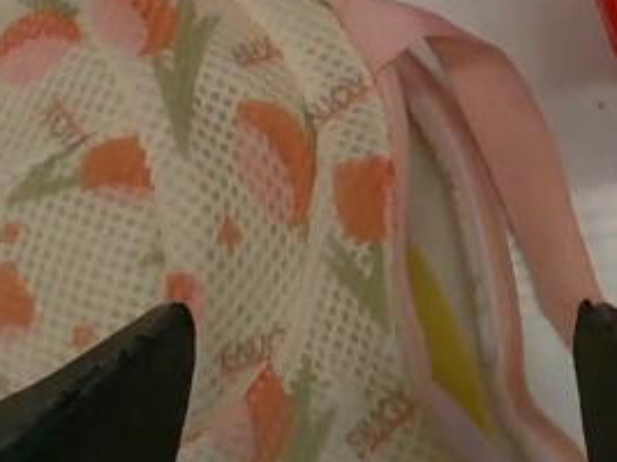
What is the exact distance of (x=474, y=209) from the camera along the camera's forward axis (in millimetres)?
257

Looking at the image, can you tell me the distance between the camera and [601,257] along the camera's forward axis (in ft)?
0.83

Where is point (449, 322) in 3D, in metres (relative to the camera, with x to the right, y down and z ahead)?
(0.036, 0.023, 0.226)

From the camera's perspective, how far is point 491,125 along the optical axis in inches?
9.66

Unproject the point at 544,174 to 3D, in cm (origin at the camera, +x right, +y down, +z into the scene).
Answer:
(6.5, -1.6, 24.4)

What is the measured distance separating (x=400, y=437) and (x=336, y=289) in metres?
0.04

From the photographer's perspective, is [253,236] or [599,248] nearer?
[253,236]

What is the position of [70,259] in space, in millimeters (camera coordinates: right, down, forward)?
(-55, 6, 222)

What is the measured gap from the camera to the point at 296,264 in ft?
0.71

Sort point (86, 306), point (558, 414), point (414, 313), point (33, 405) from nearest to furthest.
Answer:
point (33, 405) < point (414, 313) < point (86, 306) < point (558, 414)

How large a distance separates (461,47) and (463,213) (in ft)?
0.16

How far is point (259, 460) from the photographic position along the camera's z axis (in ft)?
0.70

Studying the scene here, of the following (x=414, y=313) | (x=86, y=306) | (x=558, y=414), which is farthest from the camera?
(x=558, y=414)

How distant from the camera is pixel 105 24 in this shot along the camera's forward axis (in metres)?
0.23

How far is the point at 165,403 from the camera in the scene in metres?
0.14

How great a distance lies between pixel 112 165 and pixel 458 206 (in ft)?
0.32

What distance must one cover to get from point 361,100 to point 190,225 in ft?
0.17

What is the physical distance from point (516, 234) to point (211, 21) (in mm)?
103

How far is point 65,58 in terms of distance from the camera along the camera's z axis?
0.756ft

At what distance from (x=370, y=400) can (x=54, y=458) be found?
113mm

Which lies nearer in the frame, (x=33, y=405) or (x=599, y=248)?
(x=33, y=405)

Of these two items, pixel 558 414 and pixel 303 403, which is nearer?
pixel 303 403

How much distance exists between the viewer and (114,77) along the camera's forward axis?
22.3 centimetres
